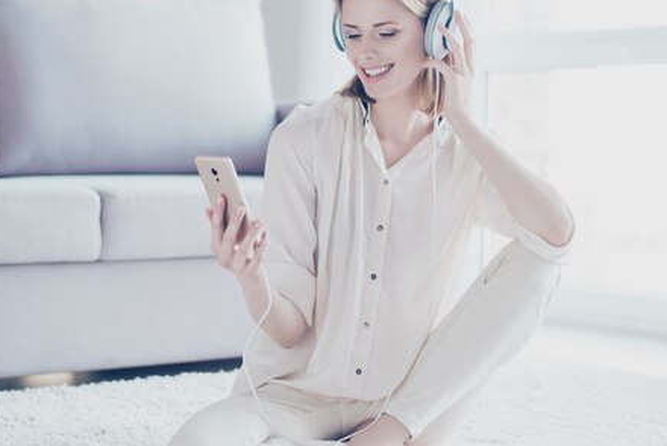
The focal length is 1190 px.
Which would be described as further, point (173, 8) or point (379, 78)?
point (173, 8)

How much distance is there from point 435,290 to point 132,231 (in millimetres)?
983

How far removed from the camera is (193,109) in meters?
3.34

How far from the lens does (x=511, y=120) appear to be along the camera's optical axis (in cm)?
431

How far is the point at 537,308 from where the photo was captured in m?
1.86

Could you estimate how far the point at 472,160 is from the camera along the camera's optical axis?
1.94 metres

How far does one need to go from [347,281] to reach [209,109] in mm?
1600

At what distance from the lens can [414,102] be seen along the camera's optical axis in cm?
196

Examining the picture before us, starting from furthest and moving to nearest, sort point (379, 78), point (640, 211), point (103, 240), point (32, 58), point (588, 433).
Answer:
point (640, 211)
point (32, 58)
point (103, 240)
point (588, 433)
point (379, 78)

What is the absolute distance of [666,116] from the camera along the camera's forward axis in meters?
3.86

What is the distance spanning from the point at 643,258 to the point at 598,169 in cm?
36

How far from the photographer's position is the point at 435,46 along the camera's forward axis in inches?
72.3

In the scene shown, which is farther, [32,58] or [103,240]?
[32,58]

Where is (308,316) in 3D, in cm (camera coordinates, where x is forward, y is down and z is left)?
(187, 15, 4)

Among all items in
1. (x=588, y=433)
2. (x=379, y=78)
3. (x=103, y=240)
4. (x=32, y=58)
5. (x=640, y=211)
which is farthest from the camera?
(x=640, y=211)

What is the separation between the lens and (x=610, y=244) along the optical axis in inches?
162

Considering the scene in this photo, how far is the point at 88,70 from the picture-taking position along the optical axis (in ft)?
10.5

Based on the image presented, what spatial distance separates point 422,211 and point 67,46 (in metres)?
1.62

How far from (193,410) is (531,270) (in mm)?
849

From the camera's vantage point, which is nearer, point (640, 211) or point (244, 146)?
point (244, 146)

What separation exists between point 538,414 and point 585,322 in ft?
5.38

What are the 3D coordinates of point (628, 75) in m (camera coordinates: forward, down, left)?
(3.95, -0.49, -0.98)

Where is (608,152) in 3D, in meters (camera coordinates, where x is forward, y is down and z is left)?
(4.10, -0.24, -0.95)
